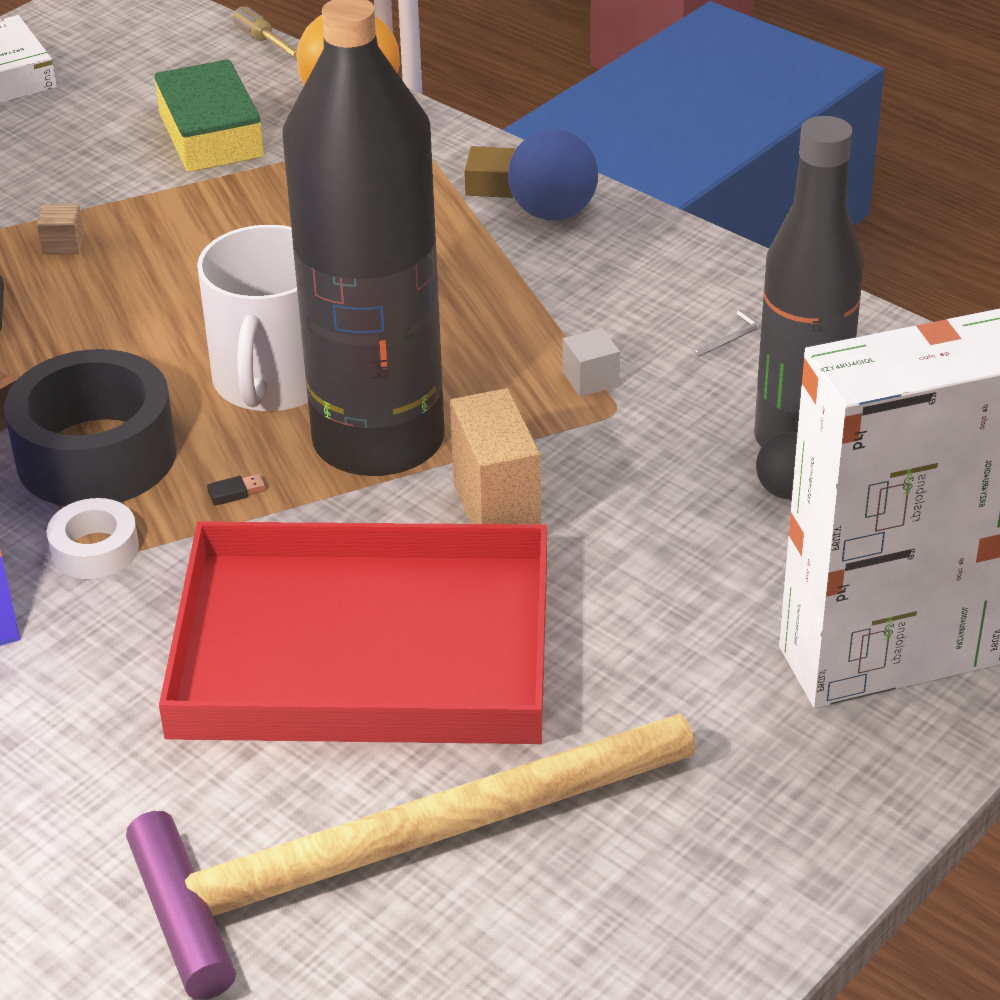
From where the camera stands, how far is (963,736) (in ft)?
4.130

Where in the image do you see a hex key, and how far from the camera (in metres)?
(732,336), 1.541 metres

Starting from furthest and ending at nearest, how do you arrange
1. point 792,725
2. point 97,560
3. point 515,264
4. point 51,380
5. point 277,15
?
point 277,15
point 515,264
point 51,380
point 97,560
point 792,725

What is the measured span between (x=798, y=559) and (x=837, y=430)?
12.2cm

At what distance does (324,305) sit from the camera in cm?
136.1

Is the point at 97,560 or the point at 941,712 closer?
the point at 941,712

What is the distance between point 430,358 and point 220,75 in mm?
464

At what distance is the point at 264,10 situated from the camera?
385.1 cm

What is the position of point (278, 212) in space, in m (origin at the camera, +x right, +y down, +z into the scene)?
(-0.167, -0.216, 1.676)

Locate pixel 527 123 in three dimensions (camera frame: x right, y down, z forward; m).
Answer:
(0.038, -0.518, 3.070)

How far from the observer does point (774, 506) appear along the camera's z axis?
4.630ft

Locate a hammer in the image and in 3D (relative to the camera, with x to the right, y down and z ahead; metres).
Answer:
(366,841), at (-0.071, 0.181, 1.180)

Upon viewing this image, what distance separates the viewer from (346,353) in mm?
1379

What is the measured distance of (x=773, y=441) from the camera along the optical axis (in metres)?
1.398

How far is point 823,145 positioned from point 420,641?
0.376 m

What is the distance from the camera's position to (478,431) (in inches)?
53.63

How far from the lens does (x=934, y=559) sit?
1.226 metres

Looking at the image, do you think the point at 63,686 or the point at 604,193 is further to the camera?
the point at 604,193

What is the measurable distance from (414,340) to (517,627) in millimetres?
194
